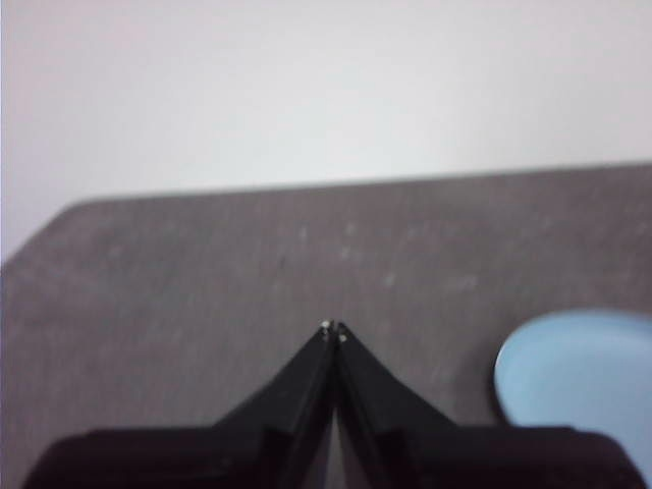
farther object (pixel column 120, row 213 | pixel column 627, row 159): Pixel column 627, row 159.
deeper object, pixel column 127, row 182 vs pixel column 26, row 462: Pixel column 127, row 182.
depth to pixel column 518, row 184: 75.6 cm.
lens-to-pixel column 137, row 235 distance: 63.0 cm.
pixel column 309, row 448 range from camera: 8.7 cm.
